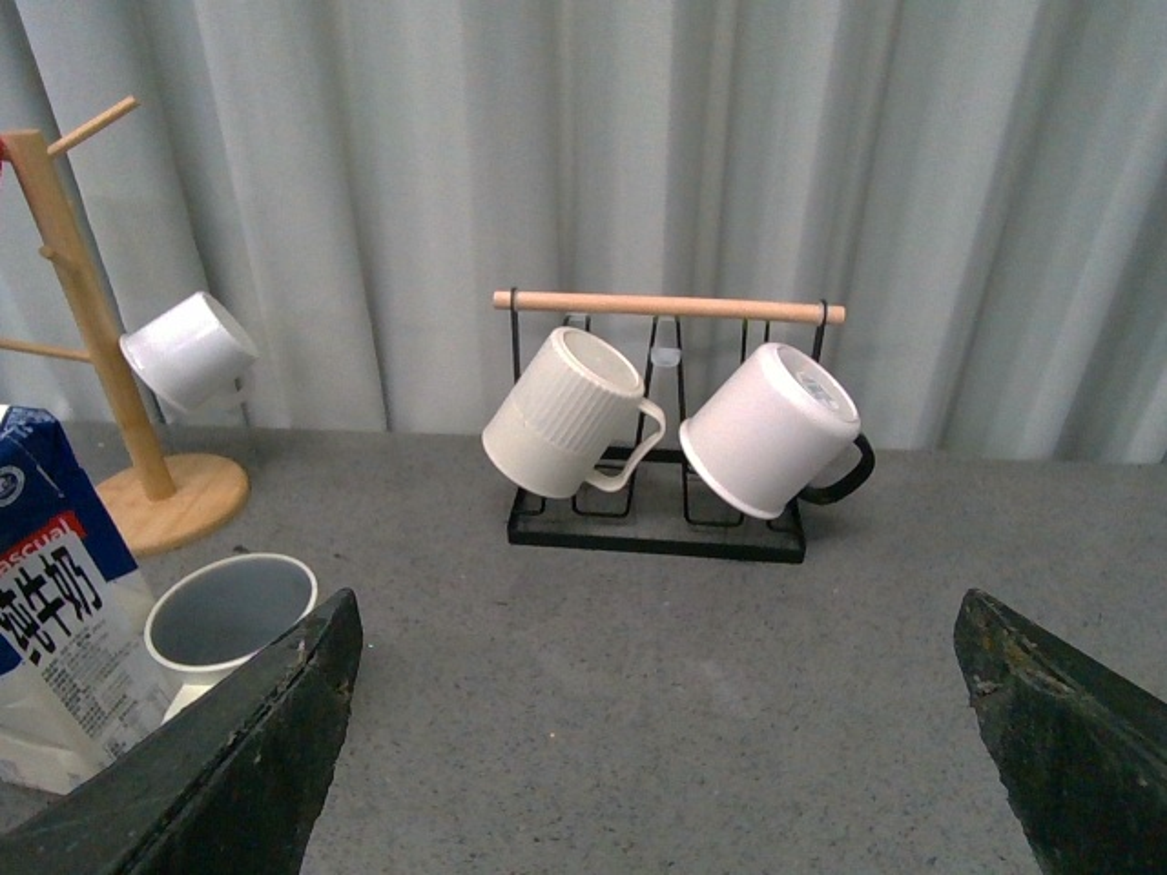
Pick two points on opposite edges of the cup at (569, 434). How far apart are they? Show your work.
Actual span ≈ 11.3 cm
Endpoints: (529, 491), (624, 359)
Apparent span = √((624 - 529)² + (491 - 359)²) = 163 px
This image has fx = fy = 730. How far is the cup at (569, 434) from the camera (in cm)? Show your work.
Distance = focal length × actual span / apparent span = 730 × 11.3 / 163 = 50.6 cm
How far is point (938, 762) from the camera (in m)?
0.40
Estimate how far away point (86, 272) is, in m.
0.48
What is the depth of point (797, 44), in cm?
53.1
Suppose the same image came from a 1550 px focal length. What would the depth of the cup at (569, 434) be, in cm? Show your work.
Distance = focal length × actual span / apparent span = 1550 × 11.3 / 163 = 107.5 cm
